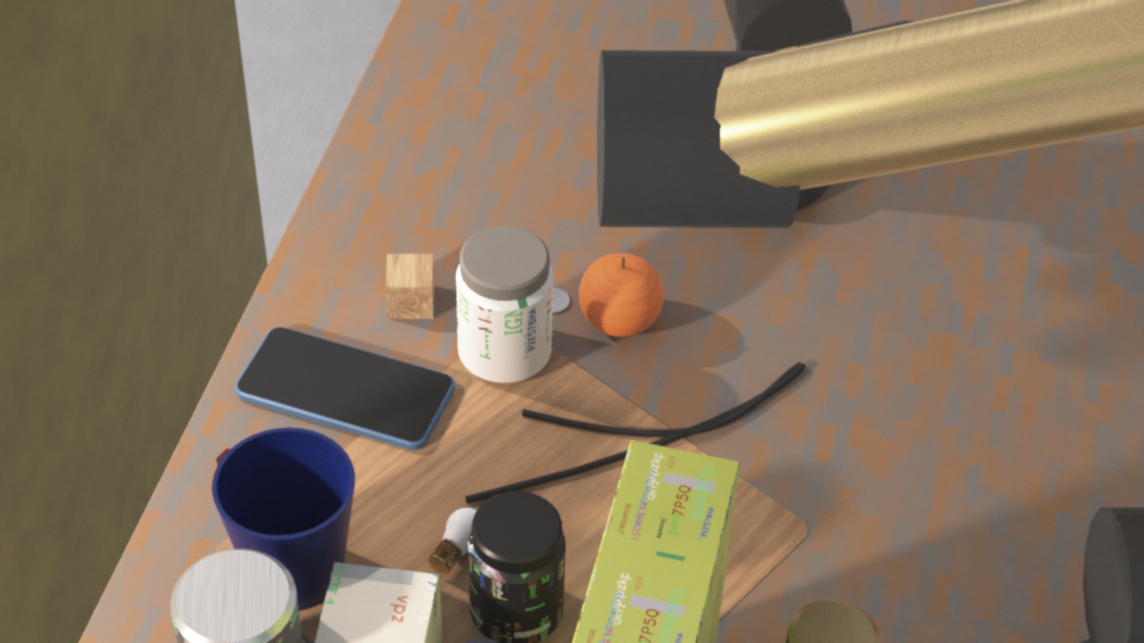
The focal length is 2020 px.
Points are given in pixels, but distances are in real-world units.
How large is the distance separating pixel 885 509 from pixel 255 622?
452 millimetres

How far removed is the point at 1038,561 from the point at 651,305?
0.325m

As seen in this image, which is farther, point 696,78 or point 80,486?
point 80,486

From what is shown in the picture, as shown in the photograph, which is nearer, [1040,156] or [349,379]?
[349,379]

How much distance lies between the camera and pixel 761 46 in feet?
4.791

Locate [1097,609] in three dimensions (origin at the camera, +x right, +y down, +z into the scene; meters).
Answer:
(0.301, 0.165, 1.155)

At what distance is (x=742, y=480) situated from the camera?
4.585 ft

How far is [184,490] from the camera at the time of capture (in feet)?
4.531

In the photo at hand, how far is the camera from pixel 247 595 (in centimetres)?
119.0

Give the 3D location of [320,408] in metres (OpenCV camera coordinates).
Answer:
(-0.177, 0.061, 1.422)

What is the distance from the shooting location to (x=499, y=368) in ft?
4.707

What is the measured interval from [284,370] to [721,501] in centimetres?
44.8

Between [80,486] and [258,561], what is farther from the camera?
[80,486]

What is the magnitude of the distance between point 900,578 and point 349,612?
37.3cm

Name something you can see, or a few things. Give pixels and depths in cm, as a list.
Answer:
- bulb (453, 541): 132.9 cm
- jar (504, 304): 139.1 cm

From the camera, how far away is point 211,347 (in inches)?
86.49

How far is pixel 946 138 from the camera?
98.9 centimetres

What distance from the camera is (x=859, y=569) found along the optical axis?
1349 millimetres
